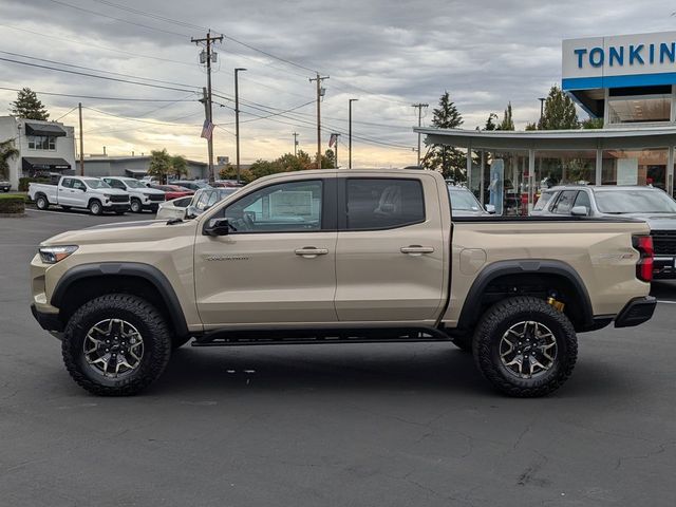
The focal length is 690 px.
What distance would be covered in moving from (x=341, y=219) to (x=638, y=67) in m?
24.7

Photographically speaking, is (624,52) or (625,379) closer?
(625,379)

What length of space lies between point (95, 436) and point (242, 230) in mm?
2009

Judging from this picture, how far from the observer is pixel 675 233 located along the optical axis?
416 inches

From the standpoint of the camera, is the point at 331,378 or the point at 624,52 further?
the point at 624,52

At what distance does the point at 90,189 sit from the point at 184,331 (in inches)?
1185

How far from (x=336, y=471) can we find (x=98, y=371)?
2550mm

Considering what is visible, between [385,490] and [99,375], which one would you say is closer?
[385,490]

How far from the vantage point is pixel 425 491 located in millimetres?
3980

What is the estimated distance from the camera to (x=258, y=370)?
267 inches

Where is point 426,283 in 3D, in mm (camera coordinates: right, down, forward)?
(740, 253, 5785)

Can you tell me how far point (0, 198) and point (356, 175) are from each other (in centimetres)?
3018

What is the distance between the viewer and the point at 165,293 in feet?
18.7

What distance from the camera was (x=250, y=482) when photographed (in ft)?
13.5

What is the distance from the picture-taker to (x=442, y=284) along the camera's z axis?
5789 mm

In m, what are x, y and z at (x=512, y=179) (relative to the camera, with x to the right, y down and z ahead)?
(8.80, -3.75, 34.72)

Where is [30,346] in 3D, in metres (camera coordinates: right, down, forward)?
(-3.40, 1.03, 7.61)

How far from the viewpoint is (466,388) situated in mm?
6133

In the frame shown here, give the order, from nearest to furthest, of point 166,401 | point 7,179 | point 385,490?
point 385,490, point 166,401, point 7,179

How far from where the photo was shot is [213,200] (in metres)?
18.7

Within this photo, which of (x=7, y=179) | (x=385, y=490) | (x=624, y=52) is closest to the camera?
(x=385, y=490)

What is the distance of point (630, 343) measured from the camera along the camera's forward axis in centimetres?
775

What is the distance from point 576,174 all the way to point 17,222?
26.0 metres
